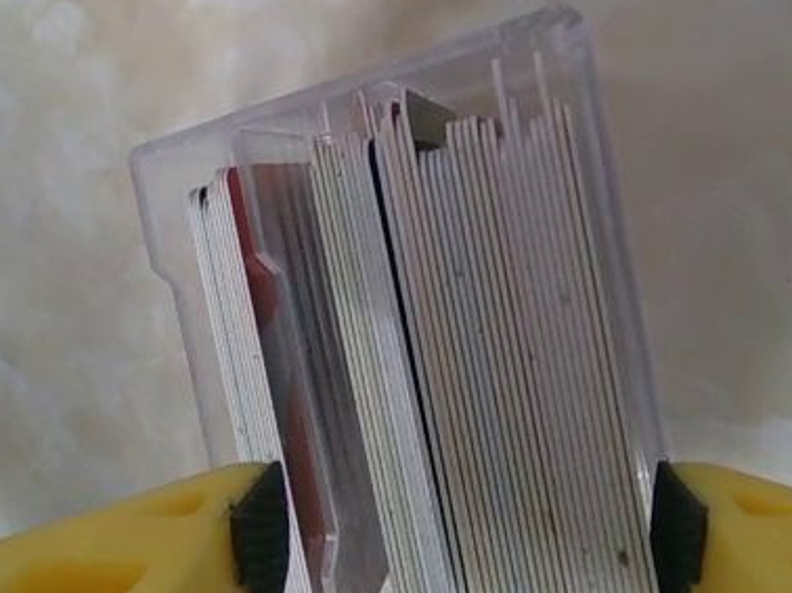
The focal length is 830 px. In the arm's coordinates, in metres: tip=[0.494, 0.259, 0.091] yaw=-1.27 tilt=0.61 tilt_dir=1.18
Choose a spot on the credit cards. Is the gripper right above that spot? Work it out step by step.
Credit cards: pixel (508, 350)
Spot straight below the gripper: (511, 468)
Offset right in the image ≈ -0.001 m
Offset up in the image ≈ 0.015 m
Image right, in the arm's axes = (cos(yaw), sin(yaw)) = (cos(-1.27), sin(-1.27)) = (0.296, -0.955)
Image up, in the arm's axes = (-sin(yaw), cos(yaw)) = (0.955, 0.296)
Move = offset right * image right + offset up * image up = -0.001 * (0.296, -0.955) + 0.015 * (0.955, 0.296) = (0.014, 0.005) m
Target = tip + move = (0.494, 0.259) + (0.014, 0.005) = (0.508, 0.264) m
Length of the move = sqrt(0.014^2 + 0.005^2) = 0.015 m
Lined up (within 0.02 m)? 0.015 < 0.02, so yes
